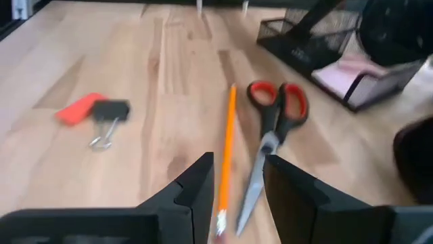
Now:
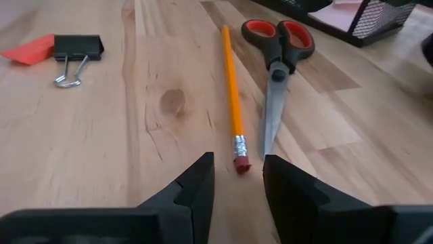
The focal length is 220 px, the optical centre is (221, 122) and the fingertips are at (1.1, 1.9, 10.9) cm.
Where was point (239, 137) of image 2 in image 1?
[222, 212]
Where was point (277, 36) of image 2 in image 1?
[276, 101]
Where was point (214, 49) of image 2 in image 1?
[219, 111]
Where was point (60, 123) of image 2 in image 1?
[93, 185]
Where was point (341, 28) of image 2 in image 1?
[339, 93]
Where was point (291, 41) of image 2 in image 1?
[287, 109]
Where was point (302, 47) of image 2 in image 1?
[296, 116]
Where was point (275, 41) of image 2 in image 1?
[273, 107]
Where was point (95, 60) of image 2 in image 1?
[123, 120]
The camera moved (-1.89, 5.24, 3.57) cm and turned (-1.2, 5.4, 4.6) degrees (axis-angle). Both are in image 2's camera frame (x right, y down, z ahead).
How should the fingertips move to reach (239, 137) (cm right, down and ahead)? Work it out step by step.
Same point in image 1: (222, 212)
Lens distortion: small
With the camera's turn undone = (222, 212) rotated by (1.2, -5.4, -4.6) degrees = (208, 207)
Shift in y = 207 - 137 = 70 px
Pixels from centre = 207 - 122 = 85 px
Depth = (focal length * move down - pixels from centre * move ahead) / shift = (220 * 5.24 - 85 * 3.57) / 70 = (1152.8 - 303.45) / 70 = 849.35 / 70 = 12.1 cm
Right of the camera = (x - centre x) * depth / focal length = (239 - 221) * 12.1 / 220 = 1.0 cm
Down from the camera = (y - centre y) * depth / focal length = (137 - 122) * 12.1 / 220 = 0.8 cm
Offset = (right, down, depth) - fingertips = (1.0, 0.8, 12.1) - (1.1, 1.9, 10.9) = (-0.1, -1.1, 1.2) cm
Between the fingers? maybe
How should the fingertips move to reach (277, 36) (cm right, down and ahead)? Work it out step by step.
Same point in image 1: (276, 101)
Lens distortion: small
With the camera's turn undone = (276, 101) rotated by (1.2, -5.4, -4.6) degrees = (253, 93)
Shift in y = 93 - 36 = 57 px
Pixels from centre = 93 - 122 = -29 px
Depth = (focal length * move down - pixels from centre * move ahead) / shift = (220 * 5.24 - (-29) * 3.57) / 57 = (1152.8 - (-103.53)) / 57 = 1256.33 / 57 = 22.0 cm
Right of the camera = (x - centre x) * depth / focal length = (277 - 221) * 22.0 / 220 = 5.6 cm
Down from the camera = (y - centre y) * depth / focal length = (36 - 122) * 22.0 / 220 = -8.6 cm
Offset = (right, down, depth) - fingertips = (5.6, -8.6, 22.0) - (1.1, 1.9, 10.9) = (4.5, -10.5, 11.1) cm
Between the fingers? no
